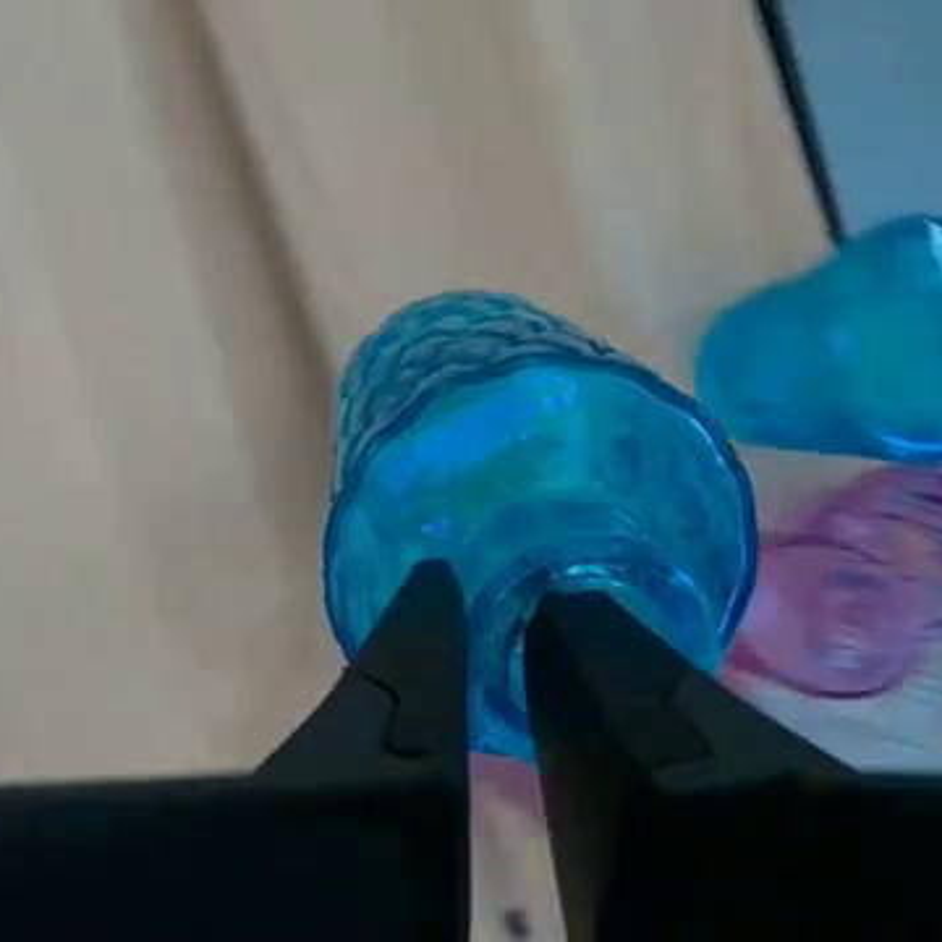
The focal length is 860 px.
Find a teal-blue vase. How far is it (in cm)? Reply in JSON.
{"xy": [875, 362], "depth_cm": 23.8}
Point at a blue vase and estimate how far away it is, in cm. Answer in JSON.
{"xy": [537, 469], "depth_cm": 11.3}
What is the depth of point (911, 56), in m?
1.35
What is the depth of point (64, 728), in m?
0.30
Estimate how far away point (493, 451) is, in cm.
11.4
